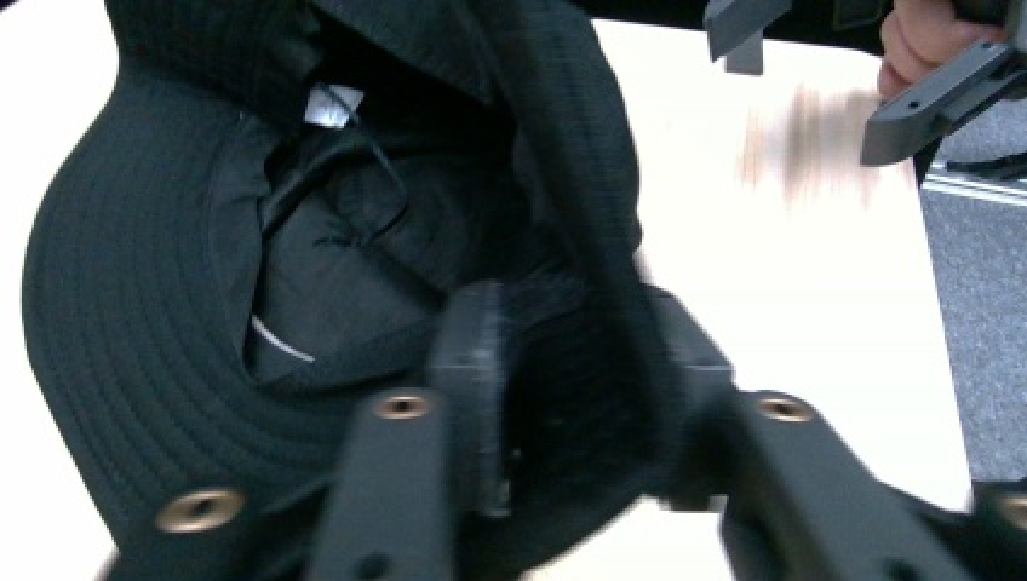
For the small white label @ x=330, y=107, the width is 2.3 centimetres.
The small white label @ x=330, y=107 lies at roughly 25.6 centimetres from the camera.
